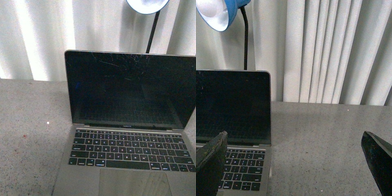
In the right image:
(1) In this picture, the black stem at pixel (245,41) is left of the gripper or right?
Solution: Left, as far as I can tell.
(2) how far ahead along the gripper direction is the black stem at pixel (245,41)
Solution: 0.40m.
